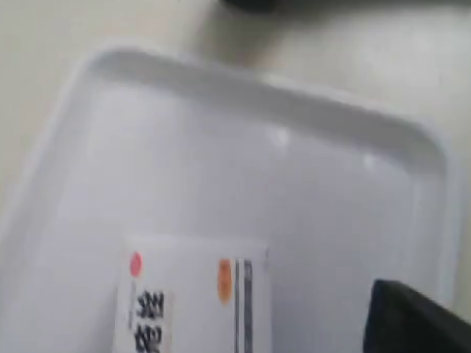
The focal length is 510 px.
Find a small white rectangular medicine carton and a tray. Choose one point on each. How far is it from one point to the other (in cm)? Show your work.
Small white rectangular medicine carton: pixel (190, 346), depth ≈ 16.7 cm
Tray: pixel (418, 190), depth ≈ 23.4 cm
Offset in the image plane ≈ 11.7 cm
Depth offset = 23.4 − 16.7 = 6.7 cm
Total distance = √(offset in the image plane² + depth offset²) = √(11.7² + 6.7²) = 13.5 cm
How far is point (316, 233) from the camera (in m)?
0.23
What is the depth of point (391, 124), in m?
0.24
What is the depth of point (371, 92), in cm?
25.5
